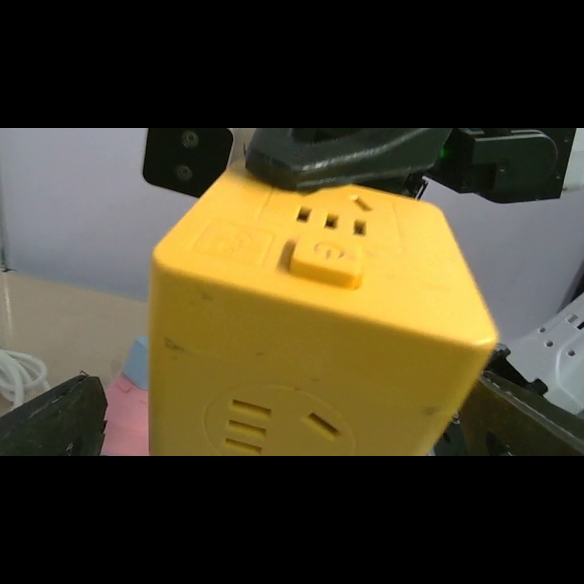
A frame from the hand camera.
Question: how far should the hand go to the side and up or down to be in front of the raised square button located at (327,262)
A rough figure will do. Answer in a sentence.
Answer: The offset is 0.01 m to the right and 0.04 m up.

